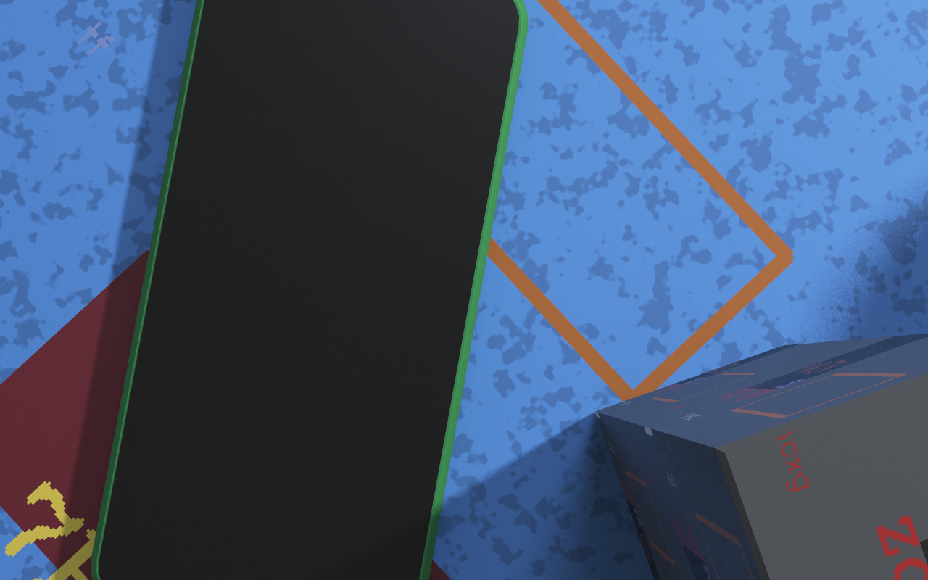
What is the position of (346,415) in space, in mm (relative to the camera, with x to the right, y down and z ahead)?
(-24, 26, 380)

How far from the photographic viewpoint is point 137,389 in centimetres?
38.1

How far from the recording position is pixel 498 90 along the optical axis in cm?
38.4

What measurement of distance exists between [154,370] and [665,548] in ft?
0.390

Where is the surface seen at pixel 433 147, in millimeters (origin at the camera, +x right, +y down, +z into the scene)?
(-6, -30, 383)

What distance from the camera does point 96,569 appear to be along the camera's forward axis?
37.9 cm

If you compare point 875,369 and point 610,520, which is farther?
point 610,520

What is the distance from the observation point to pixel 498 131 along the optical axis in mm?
383

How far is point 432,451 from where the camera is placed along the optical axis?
380 millimetres

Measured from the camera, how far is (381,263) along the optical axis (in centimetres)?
38.2

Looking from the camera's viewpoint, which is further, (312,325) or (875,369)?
(312,325)

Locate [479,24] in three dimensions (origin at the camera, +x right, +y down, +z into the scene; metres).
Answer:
(0.003, -0.056, 0.384)

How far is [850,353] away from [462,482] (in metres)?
0.125

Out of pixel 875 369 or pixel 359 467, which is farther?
pixel 359 467

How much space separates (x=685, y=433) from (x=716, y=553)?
1.7cm

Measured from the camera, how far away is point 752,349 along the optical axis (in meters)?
0.389

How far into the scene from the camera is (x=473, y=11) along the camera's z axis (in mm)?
384

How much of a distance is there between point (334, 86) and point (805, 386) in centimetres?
16.5

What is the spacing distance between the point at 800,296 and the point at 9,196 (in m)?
0.171

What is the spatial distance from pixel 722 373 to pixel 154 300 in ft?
0.390

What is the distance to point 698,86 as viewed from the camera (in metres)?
0.392
